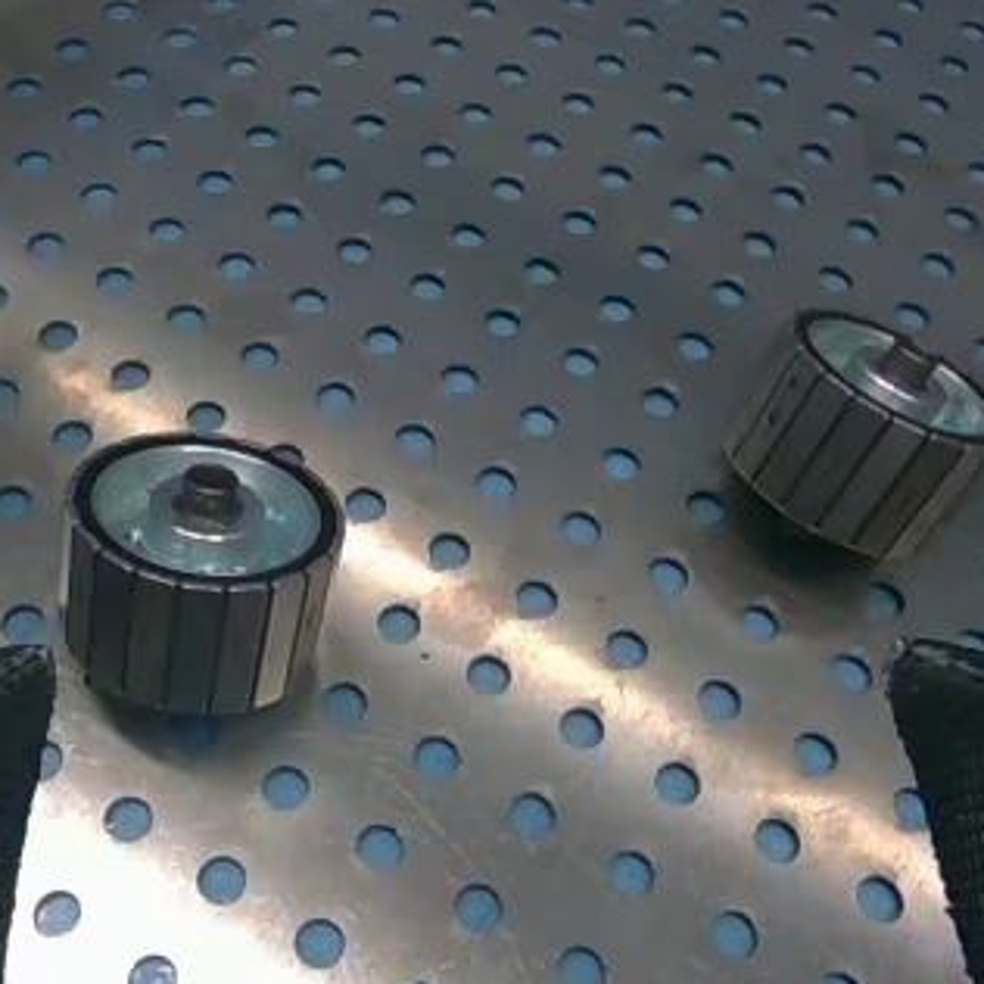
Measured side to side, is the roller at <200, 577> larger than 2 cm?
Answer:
yes
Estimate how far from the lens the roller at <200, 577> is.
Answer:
roughly 16.1 cm
